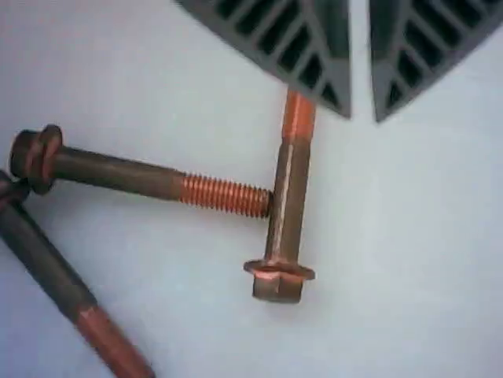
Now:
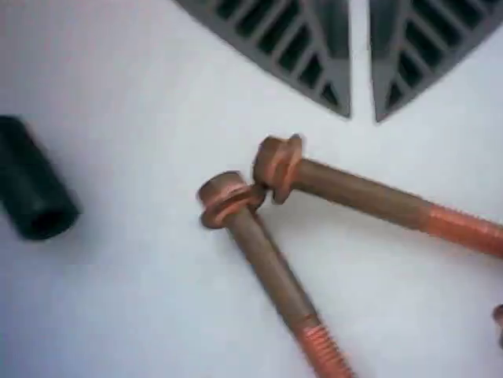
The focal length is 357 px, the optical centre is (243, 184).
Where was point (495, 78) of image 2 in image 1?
out of view
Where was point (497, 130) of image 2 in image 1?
out of view
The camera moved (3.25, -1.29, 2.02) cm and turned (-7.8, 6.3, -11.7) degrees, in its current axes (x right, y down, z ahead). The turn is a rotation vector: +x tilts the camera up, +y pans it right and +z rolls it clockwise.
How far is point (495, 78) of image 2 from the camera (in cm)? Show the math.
In image 1: out of view, so can't triangulate
Depth by eye ≈ 20.2 cm
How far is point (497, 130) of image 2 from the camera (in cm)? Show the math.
In image 1: out of view, so can't triangulate
Depth by eye ≈ 21.5 cm
